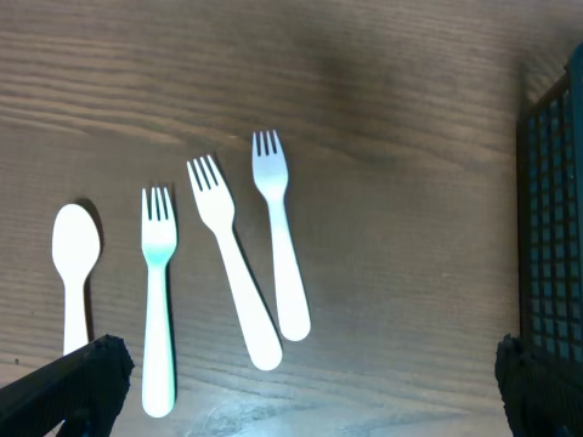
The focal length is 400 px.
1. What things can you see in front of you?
I can see a white spoon, three forks and part of a dark teal grid-sided container on a wooden surface.
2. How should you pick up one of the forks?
Grip it gently by the handle.
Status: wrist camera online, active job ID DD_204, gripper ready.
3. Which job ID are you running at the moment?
The active job ID is DD_204.
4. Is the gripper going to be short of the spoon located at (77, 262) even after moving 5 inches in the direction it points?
yes
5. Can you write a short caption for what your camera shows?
Plastic cutlery laid out on a dark wooden surface beside a grid-sided container.
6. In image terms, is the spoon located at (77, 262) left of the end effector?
yes
